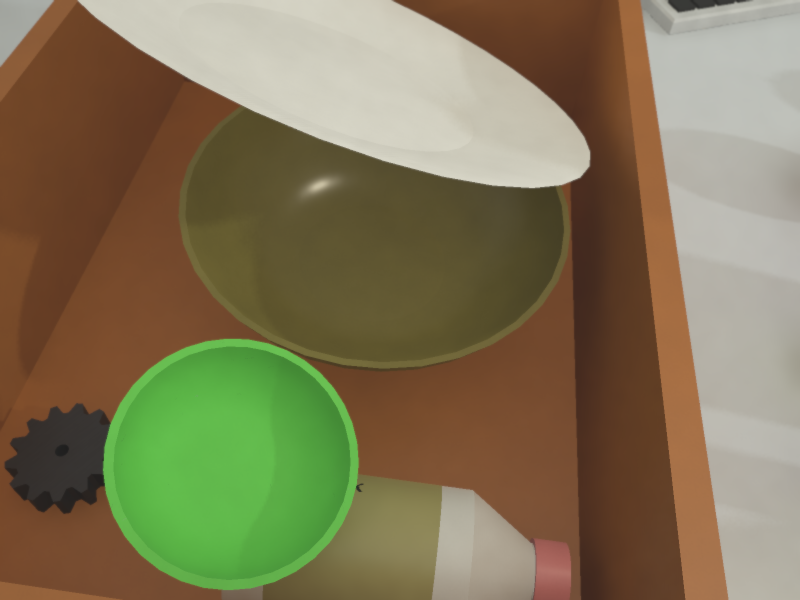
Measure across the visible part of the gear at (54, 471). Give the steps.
Physical size ~ 4.3 cm
Endpoints: (51, 505), (60, 410)
Size in pixels = sqrt((60 - 51)**2 + (505 - 410)**2) = 95 px
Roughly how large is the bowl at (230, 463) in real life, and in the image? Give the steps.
Physical size ~ 8.4 cm
Endpoints: (140, 554), (321, 374)
Size in pixels = sqrt((321 - 140)**2 + (554 - 374)**2) = 255 px
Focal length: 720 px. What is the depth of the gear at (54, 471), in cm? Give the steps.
Distance from the camera = focal length * physical size / size in pixels = 720 * 4.3 / 95 = 32.6 cm
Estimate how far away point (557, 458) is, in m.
0.348
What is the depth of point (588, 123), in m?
0.431
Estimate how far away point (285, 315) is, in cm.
34.8
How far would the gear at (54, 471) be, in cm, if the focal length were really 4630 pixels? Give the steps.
Distance from the camera = focal length * physical size / size in pixels = 4630 * 4.3 / 95 = 209.6 cm
